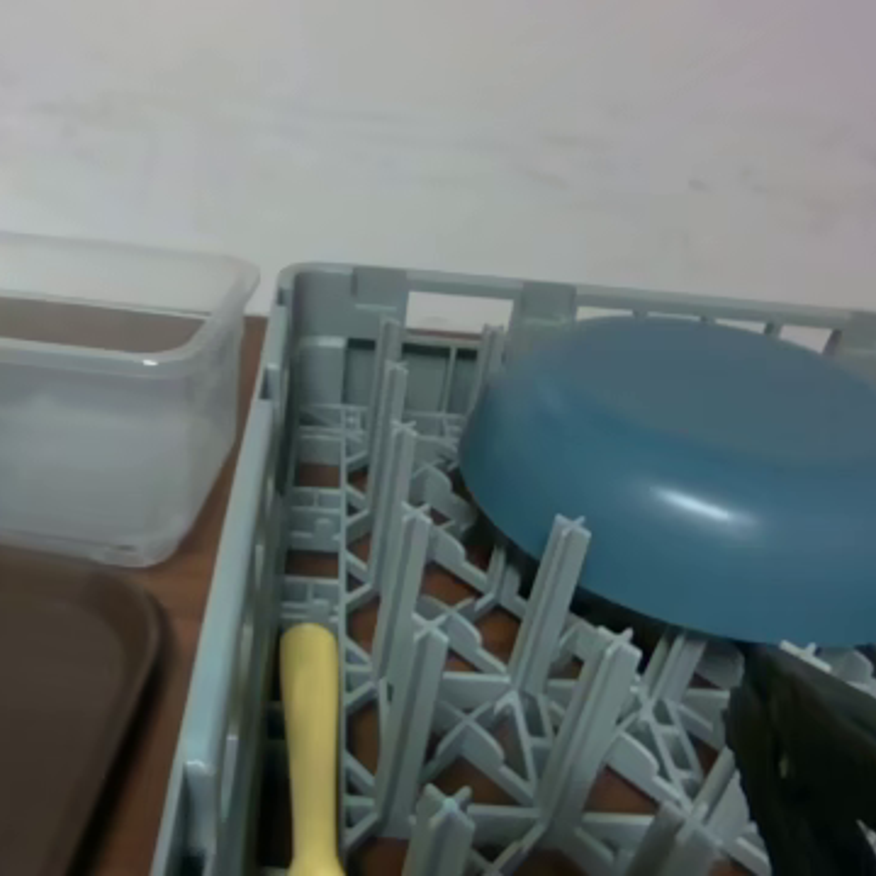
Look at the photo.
[request] The distance from the gripper fingertips to the blue dish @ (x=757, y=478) is what? Give it in millimeters.
[reply] Roughly 232 mm.
